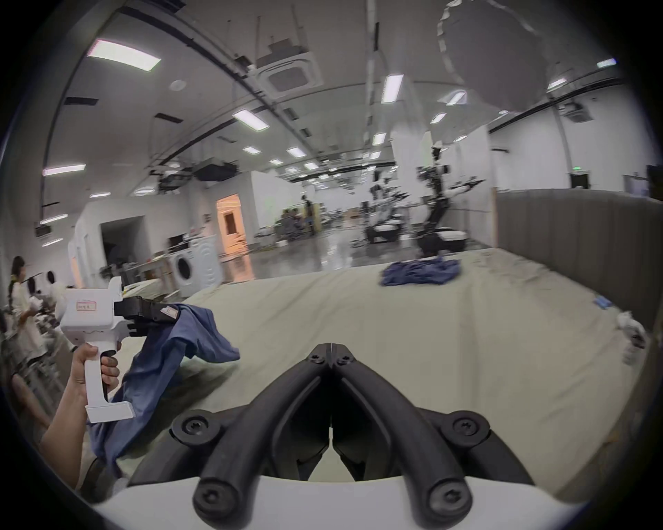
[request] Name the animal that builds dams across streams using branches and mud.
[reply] The beaver builds dams from branches and mud.
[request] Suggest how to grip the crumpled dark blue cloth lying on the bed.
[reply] Pinch a fold and lift gently.
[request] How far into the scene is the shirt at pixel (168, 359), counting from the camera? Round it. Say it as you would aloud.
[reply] twenty-four centimetres
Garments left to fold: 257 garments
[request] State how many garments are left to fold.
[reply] 257 garments
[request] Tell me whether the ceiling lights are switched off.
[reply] No, they are on.
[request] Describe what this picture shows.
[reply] A wide-angle view from above a black gripper shows a bed with a pale cover and blue cloth on it, a hand holding a white gripper device at the left, and a large bright room with robots and washing machines behind.
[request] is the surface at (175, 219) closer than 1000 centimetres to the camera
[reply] yep
